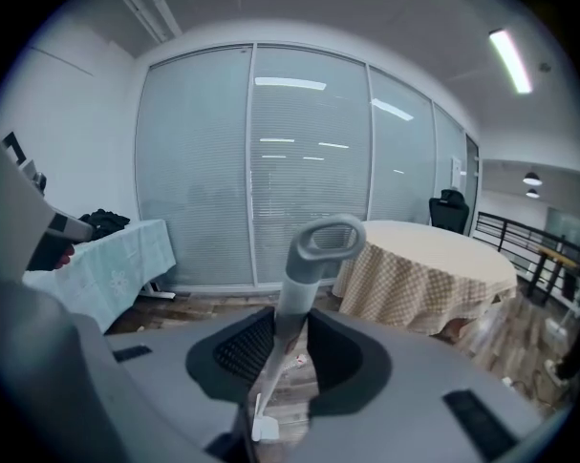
> Check whether the distance from the camera to the spot at column 220, row 260 exceeds 52 cm.
Yes
> closer one? the spot at column 200, row 194 / the spot at column 200, row 334
the spot at column 200, row 334
> How much is the distance from the spot at column 200, row 334 to the spot at column 326, row 181? No need to be exact.
About 125 cm apart.
> What's the spatial distance between the spot at column 242, row 271 and the spot at column 220, row 260? No need to be exact.
Looks like 23 cm.
> How far into the scene is the spot at column 326, row 181, counting from the camera? No need to be exact.
About 116 cm.
